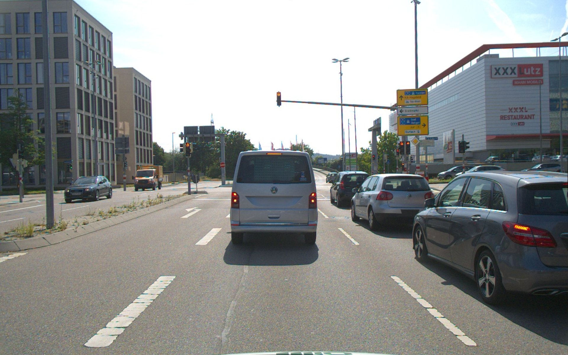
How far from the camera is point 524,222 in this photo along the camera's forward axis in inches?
209

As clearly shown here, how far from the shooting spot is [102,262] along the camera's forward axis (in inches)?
320

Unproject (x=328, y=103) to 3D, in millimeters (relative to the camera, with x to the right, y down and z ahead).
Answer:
(2550, -4363, 30661)

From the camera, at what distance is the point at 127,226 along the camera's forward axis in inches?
532

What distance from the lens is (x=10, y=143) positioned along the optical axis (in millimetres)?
57809

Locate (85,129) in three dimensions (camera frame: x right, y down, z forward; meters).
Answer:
(-31.40, -6.61, 73.98)

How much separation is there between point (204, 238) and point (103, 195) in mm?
21221

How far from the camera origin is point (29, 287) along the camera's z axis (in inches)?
254

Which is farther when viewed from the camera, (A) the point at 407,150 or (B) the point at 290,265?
(A) the point at 407,150

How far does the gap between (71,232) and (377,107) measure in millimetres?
23119

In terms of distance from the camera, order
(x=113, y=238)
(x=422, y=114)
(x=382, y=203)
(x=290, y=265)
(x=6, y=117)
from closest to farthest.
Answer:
(x=290, y=265)
(x=113, y=238)
(x=382, y=203)
(x=422, y=114)
(x=6, y=117)

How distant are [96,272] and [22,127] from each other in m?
61.5

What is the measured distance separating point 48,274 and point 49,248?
2722mm

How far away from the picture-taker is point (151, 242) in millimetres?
10494

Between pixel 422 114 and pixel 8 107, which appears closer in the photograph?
pixel 422 114

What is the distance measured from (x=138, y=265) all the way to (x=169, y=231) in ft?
14.2

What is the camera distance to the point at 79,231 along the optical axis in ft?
38.2

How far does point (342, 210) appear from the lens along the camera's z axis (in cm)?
1927

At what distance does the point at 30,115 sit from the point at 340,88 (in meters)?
39.0

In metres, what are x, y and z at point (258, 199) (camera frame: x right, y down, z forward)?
(-0.63, 0.49, 9.82)

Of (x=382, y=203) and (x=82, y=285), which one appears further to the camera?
(x=382, y=203)

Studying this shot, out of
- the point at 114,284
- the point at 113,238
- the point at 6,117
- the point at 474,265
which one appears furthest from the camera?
the point at 6,117

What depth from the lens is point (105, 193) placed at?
30.4m
